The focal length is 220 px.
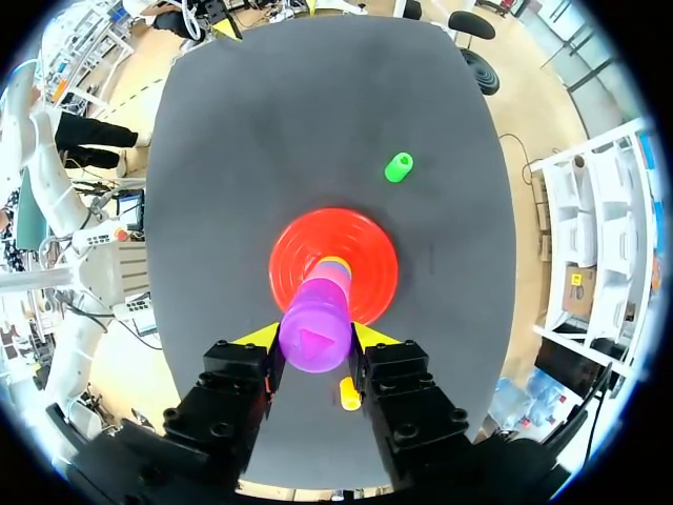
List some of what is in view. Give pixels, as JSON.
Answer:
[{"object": "purple cylinder", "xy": [317, 331]}]

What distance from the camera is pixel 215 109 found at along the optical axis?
31.3 centimetres

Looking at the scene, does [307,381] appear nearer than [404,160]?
No

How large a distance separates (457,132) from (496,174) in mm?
98

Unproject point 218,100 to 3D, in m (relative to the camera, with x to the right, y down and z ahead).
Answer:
(-0.195, -0.268, 0.312)

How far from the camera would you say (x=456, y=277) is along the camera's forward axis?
0.947 feet

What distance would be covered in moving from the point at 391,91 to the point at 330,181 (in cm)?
19.6

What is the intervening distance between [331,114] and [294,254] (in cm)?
21.9

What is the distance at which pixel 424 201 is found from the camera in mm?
291

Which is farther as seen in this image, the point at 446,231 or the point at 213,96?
the point at 213,96

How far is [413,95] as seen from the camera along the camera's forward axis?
287 mm

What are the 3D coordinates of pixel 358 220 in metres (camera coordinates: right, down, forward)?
(0.043, -0.032, 0.278)

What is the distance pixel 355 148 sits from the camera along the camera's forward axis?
0.977 ft

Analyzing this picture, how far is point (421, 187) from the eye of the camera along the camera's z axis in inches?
11.47

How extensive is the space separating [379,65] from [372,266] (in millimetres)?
349

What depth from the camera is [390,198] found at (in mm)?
295

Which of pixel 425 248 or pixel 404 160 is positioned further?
pixel 425 248

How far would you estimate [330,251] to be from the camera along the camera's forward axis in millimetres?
279
